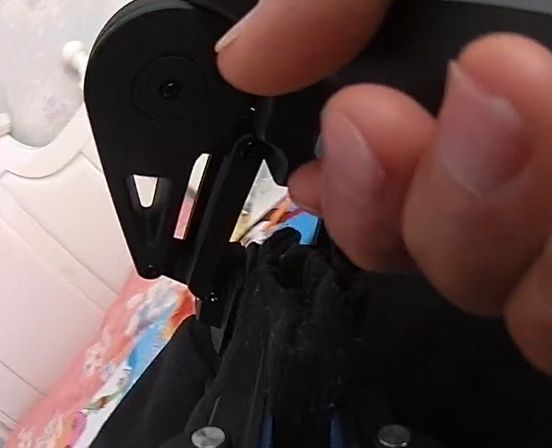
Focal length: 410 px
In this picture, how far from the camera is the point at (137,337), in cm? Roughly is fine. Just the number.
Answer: 65
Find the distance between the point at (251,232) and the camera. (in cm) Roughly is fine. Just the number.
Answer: 55
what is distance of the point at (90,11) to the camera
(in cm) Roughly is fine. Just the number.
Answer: 80
